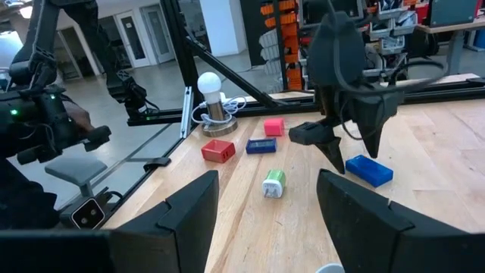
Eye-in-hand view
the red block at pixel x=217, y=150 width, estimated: 6.8 cm.
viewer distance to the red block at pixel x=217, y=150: 50.0 cm.
